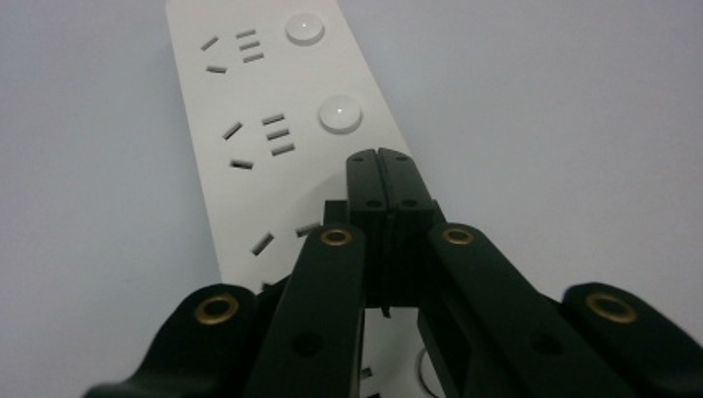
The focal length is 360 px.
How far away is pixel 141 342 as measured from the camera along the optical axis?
126mm

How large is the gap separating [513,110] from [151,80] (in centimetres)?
16.9

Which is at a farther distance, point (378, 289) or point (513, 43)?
point (513, 43)

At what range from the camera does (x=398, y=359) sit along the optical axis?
0.085 metres

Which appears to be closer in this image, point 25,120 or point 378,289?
point 378,289

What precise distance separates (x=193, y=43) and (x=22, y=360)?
12.9 cm

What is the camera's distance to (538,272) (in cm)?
13.2

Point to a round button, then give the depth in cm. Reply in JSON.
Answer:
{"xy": [342, 115], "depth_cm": 12.3}

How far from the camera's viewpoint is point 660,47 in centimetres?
17.1

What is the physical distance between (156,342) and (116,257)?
104 mm

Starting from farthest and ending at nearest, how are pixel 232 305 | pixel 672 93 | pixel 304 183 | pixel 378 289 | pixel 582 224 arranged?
pixel 672 93
pixel 582 224
pixel 304 183
pixel 378 289
pixel 232 305

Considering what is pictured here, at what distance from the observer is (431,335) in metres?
0.078

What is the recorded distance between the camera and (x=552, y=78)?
0.166 m

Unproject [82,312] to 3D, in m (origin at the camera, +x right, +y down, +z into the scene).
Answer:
(-0.099, 0.042, 0.131)

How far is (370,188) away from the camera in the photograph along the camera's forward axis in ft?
0.290

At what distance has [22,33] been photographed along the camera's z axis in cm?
18.6

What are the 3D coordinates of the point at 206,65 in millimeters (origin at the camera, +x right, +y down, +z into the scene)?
(-55, -51, 136)

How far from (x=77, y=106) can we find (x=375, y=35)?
14.6 cm
